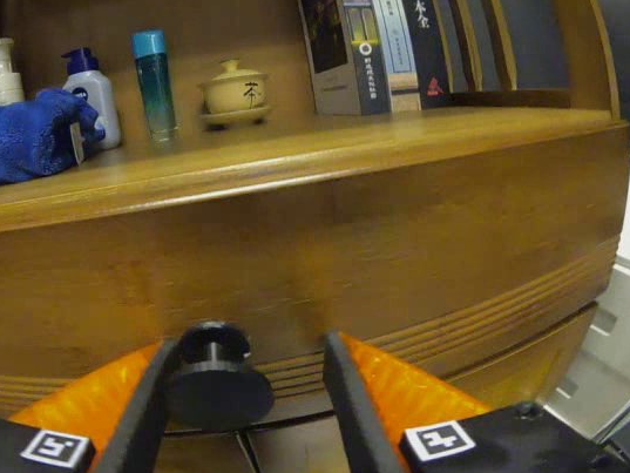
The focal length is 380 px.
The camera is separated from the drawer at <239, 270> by 148 millimeters.
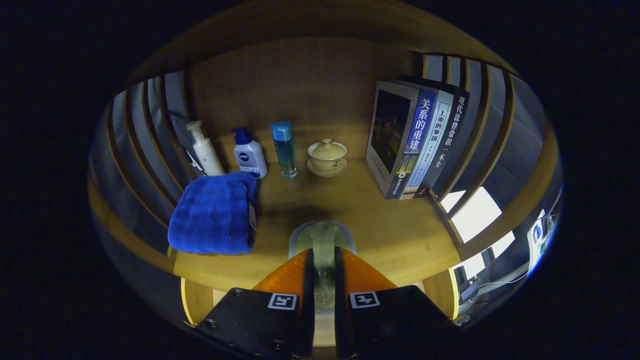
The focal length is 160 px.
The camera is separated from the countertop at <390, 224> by 274 millimeters.
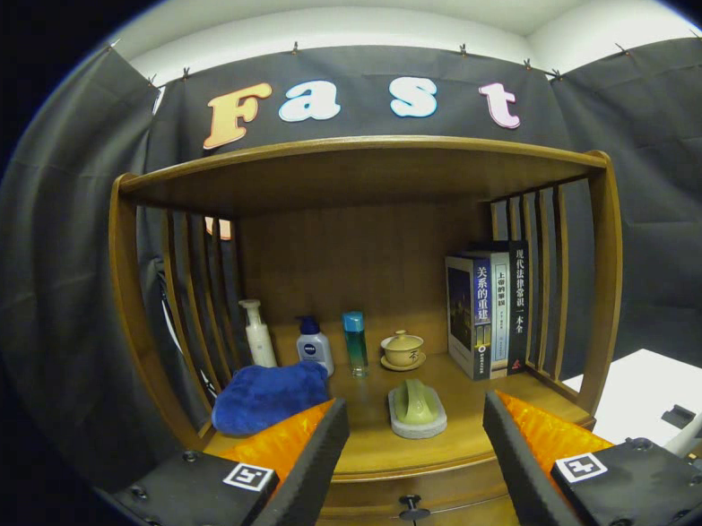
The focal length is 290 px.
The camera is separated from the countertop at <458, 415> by 350 millimeters.
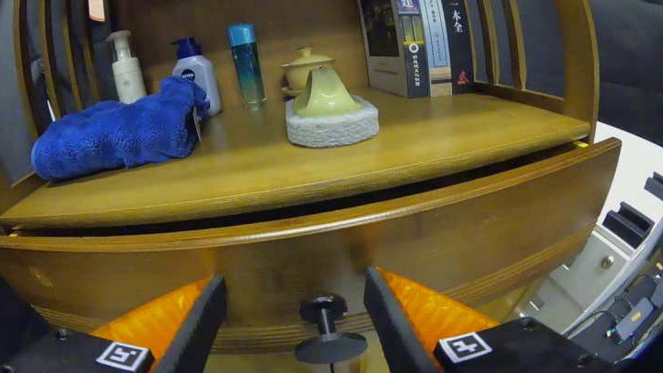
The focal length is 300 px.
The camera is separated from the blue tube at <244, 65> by 388 millimeters.
